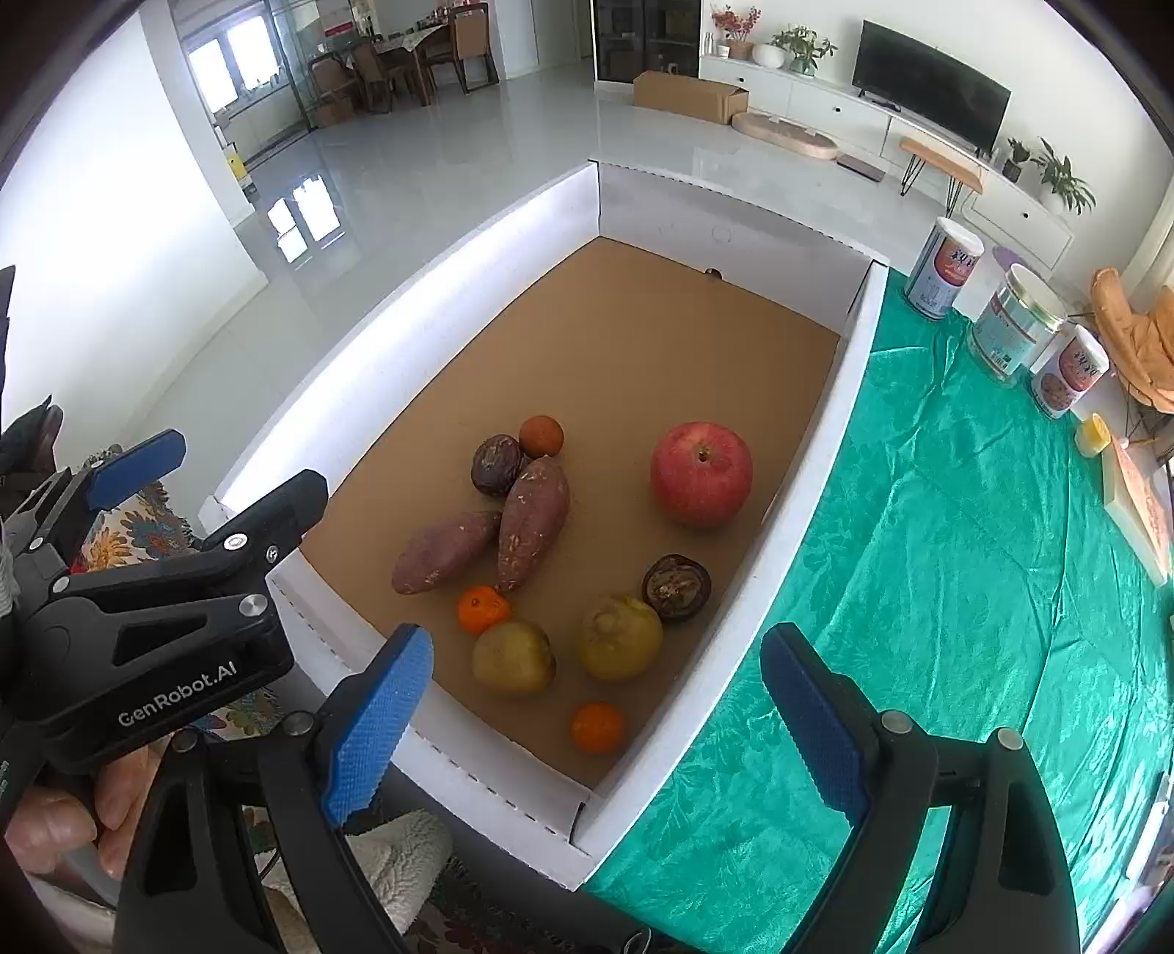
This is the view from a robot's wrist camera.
### With axes x right, y down, z forward, give the vector in inches that goes from the camera to the red apple.
2.5, -0.8, 10.3

